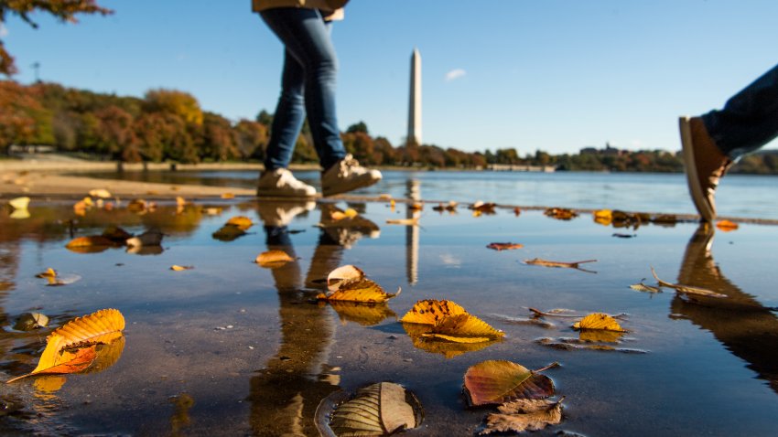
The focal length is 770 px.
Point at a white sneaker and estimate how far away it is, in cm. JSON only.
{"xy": [347, 176], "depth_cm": 338.0}
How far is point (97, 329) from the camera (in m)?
1.553
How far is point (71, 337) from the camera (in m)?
1.523
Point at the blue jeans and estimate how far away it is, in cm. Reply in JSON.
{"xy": [304, 86], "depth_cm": 342.3}
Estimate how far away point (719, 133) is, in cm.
278.0
